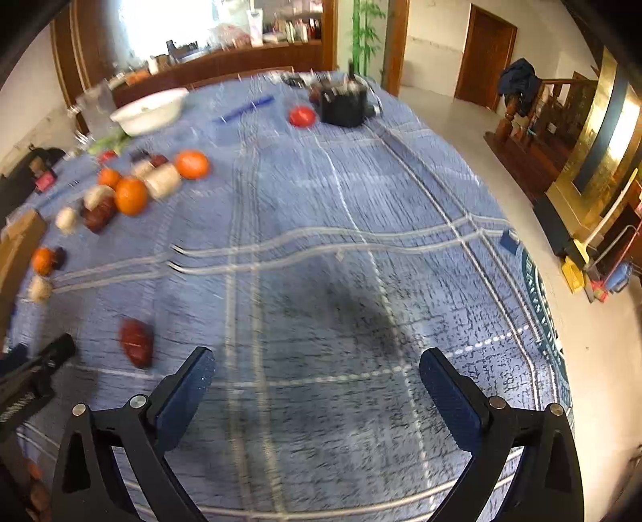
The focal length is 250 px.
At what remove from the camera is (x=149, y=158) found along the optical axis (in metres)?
0.243

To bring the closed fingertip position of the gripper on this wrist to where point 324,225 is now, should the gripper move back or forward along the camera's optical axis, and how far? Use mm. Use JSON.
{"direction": "forward", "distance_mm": 35}

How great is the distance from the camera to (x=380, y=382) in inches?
4.35

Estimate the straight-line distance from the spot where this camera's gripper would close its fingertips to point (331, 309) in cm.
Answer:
2.0

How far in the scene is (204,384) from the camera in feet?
0.291

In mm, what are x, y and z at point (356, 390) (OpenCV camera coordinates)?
(19, 55, 109)

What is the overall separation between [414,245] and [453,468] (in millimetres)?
135

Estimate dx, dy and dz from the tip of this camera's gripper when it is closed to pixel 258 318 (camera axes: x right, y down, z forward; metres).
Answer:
(-0.033, -0.014, 0.003)

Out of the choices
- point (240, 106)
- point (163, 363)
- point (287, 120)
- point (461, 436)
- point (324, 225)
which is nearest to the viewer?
point (461, 436)

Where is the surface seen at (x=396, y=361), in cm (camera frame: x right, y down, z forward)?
(4.0, 4.2, 11.4)

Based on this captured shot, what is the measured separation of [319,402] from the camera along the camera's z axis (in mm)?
107

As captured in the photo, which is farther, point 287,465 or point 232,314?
point 232,314

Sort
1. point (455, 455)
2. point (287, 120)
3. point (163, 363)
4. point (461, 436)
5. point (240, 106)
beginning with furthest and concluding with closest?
1. point (240, 106)
2. point (287, 120)
3. point (163, 363)
4. point (455, 455)
5. point (461, 436)

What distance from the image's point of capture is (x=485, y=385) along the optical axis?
0.293 feet

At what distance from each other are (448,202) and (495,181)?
2.073 meters

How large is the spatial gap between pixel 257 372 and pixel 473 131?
10.620 ft

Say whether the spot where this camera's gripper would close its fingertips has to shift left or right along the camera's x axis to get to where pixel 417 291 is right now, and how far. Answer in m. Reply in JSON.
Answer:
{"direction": "right", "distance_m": 0.053}

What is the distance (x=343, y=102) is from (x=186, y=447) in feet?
1.080

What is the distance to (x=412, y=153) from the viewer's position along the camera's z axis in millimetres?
207

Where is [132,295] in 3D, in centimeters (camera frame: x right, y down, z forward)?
(-13.1, 1.3, 13.9)

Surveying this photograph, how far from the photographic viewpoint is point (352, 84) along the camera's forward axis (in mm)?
223

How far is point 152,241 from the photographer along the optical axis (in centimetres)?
16.6

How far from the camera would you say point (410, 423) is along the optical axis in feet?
0.320

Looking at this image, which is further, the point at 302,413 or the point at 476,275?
the point at 476,275

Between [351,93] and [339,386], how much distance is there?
283 millimetres
